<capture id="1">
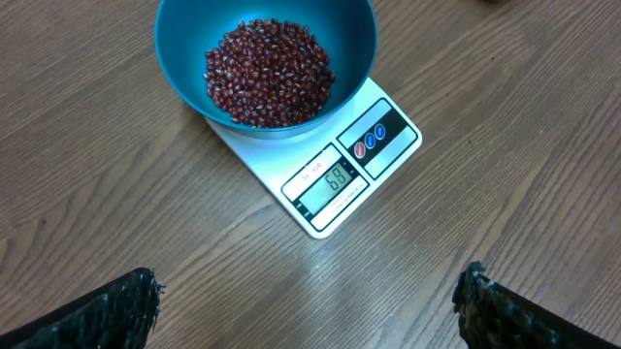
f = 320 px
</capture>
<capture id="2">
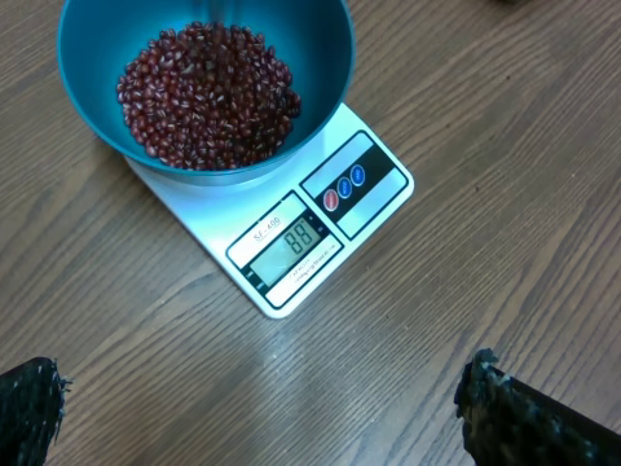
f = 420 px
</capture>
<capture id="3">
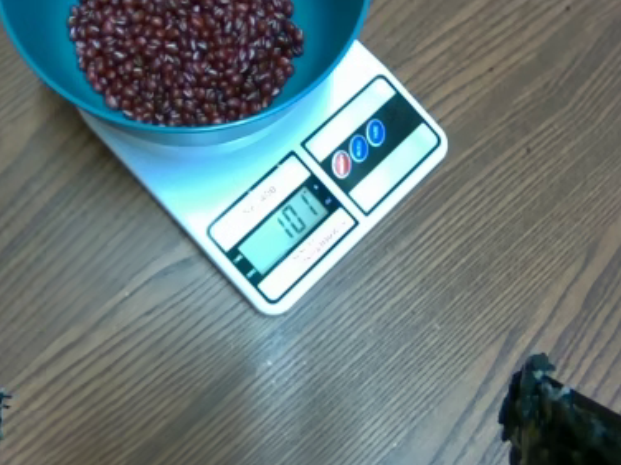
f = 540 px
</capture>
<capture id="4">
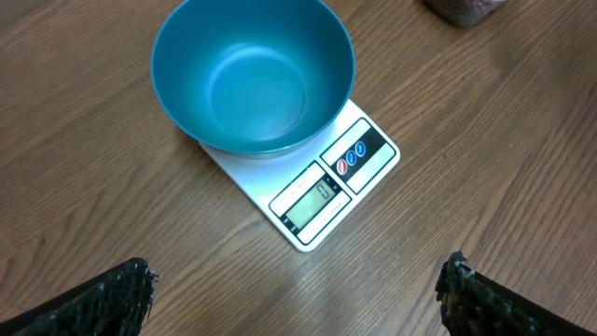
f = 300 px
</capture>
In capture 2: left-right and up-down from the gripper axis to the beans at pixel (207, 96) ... 4.0 cm to the left; 3.1 cm up.
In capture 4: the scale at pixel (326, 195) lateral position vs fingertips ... 2.7 cm to the right.
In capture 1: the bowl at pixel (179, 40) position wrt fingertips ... 10.7 cm to the left; 5.9 cm up; 20.6 cm forward.
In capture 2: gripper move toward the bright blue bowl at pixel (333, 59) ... 4.2 cm to the right; 5.5 cm up; 21.3 cm forward.
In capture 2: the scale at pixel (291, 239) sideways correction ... 1.8 cm to the right.
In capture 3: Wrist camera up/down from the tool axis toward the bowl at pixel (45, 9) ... Up.
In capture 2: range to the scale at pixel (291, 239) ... 29.7 cm.
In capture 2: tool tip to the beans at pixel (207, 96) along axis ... 22.4 cm.
